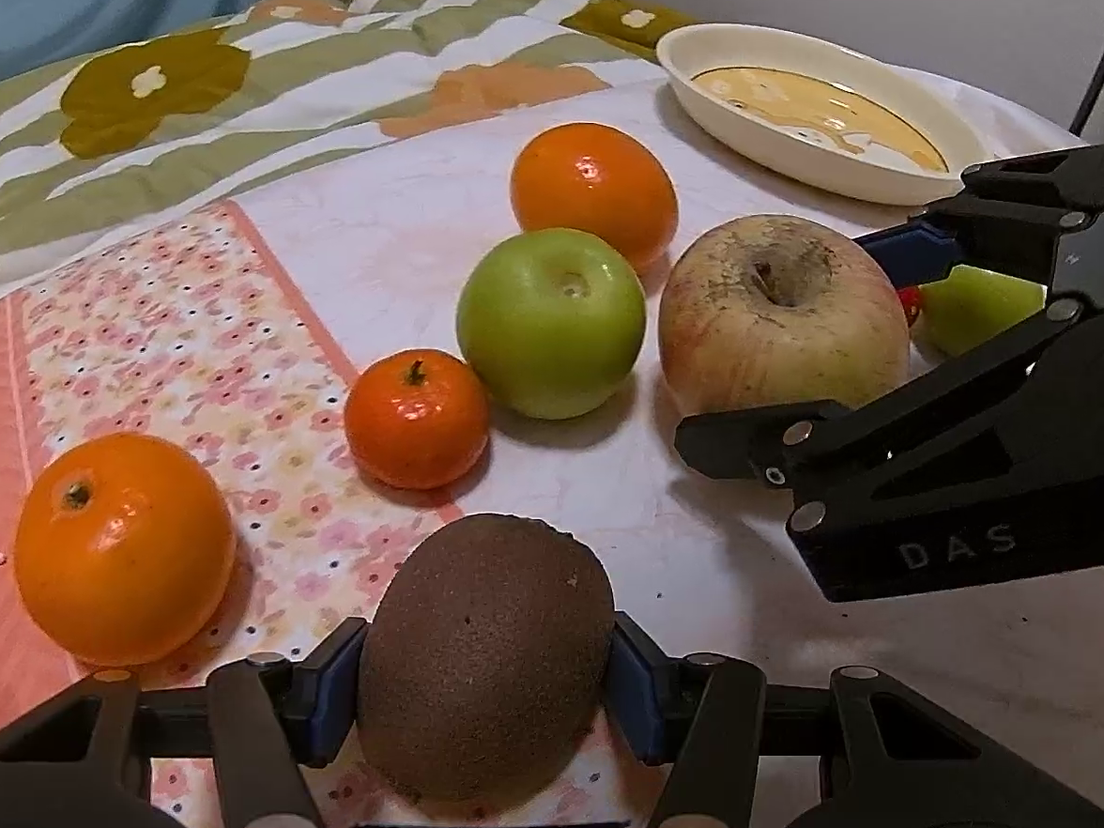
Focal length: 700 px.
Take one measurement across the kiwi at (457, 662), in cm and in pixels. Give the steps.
Real size ~ 4.9 cm
Edges: (363, 648), (605, 686)
Size in pixels = sqrt((605 - 363)**2 + (686 - 648)**2) = 245 px
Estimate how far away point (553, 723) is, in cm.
12.7
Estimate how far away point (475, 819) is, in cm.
14.3
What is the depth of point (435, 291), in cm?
24.8
